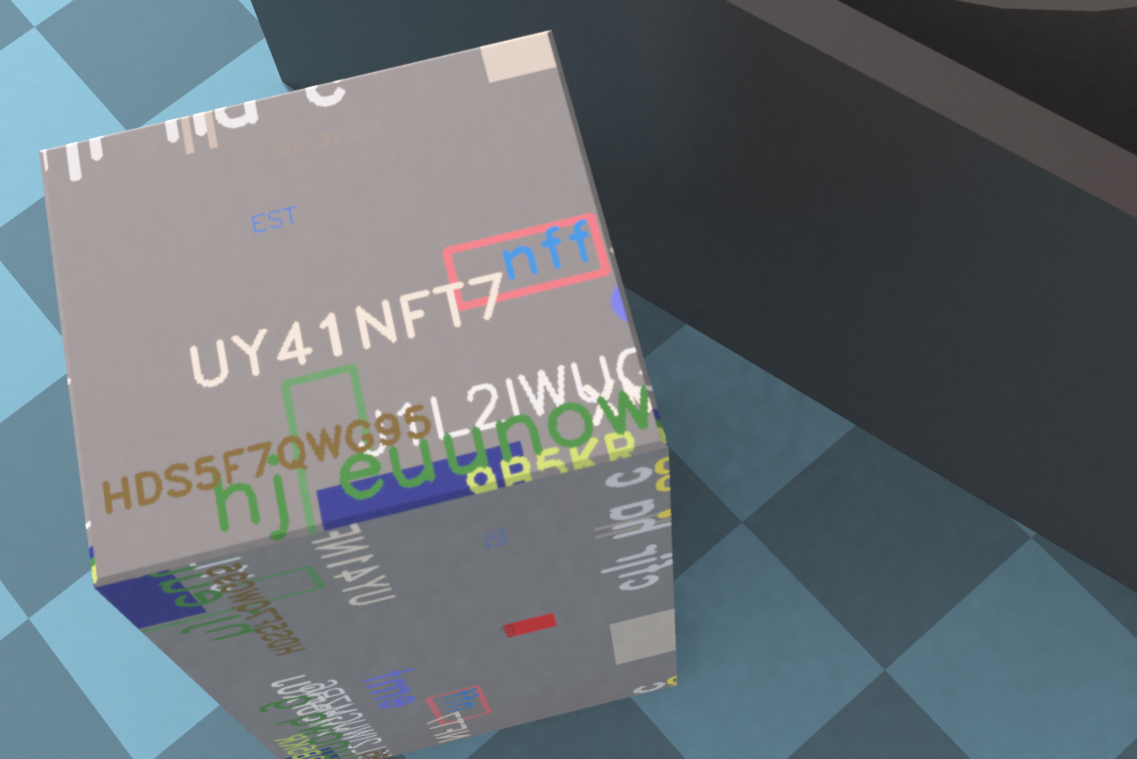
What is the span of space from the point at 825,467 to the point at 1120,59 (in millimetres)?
103

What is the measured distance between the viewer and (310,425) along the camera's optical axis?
0.23 meters

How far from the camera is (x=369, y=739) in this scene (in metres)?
0.32

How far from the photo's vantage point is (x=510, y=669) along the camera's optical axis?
299mm

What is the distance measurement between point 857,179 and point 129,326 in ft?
0.38

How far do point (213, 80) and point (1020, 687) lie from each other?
22.4 cm

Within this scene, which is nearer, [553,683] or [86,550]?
[553,683]

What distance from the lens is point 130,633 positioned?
0.35 m

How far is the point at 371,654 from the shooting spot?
0.895 feet

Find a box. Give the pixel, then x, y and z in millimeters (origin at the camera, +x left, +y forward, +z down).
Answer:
(368, 406), at (26, 227, 4)

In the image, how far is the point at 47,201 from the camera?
243 mm

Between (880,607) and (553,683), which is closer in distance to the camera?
(553,683)

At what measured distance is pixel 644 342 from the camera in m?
0.37

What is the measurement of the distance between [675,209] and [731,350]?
0.161 ft

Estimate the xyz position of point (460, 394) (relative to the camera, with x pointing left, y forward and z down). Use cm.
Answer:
(1.4, 22.6, 0.2)

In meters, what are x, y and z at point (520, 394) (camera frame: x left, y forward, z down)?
(0.006, 0.226, 0.002)

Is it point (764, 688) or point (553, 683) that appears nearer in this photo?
point (553, 683)

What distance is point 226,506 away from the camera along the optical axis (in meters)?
0.22
